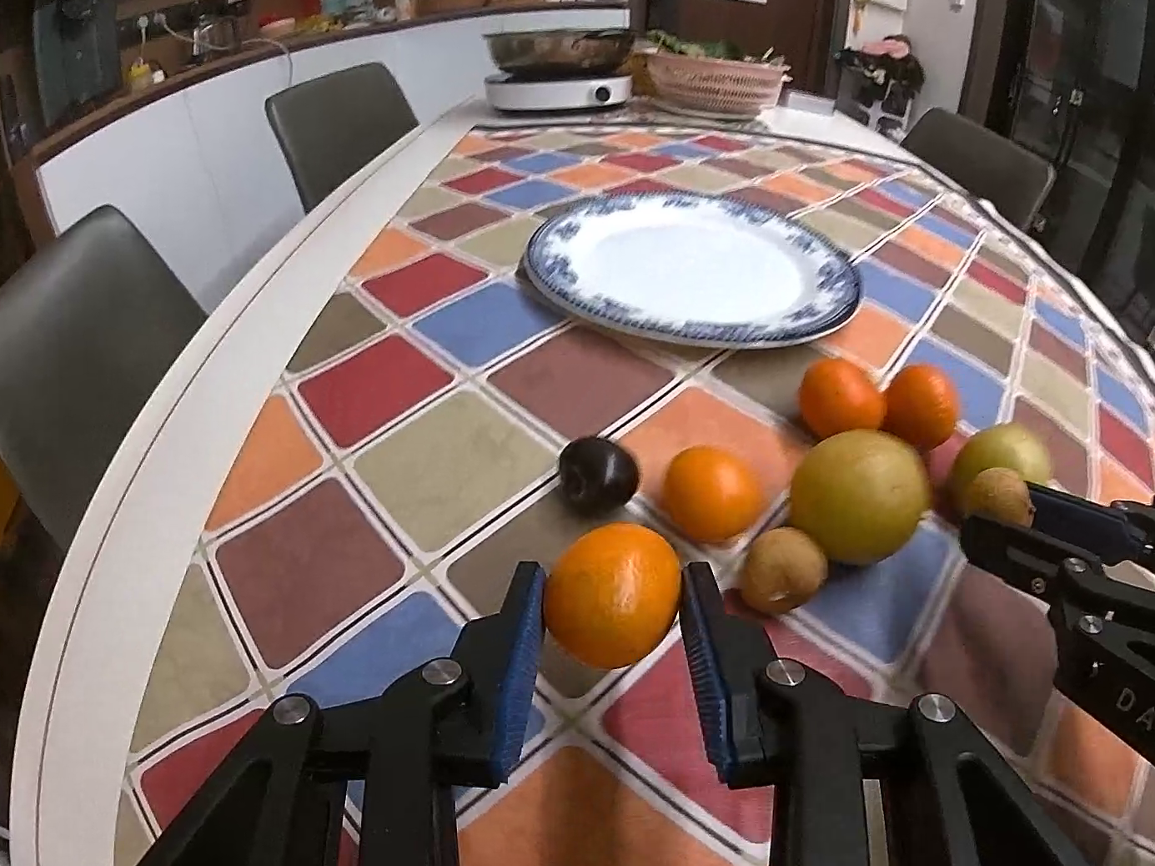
The horizontal direction the small brown round fruit at (782,574) must move in the image to reach the metal pot at (532,54) is left.
the on-screen vertical direction for getting the small brown round fruit at (782,574) to the blue-rimmed white plate at (657,265) is up
Toward the blue-rimmed white plate at (657,265), the small orange fruit at (610,593) must move in the image in this vertical direction: up.
The way the small orange fruit at (610,593) must go, vertically in the frame, to land at the metal pot at (532,54) is up.
Pushing the small orange fruit at (610,593) to the blue-rimmed white plate at (657,265) moves it, in depth from the camera, farther
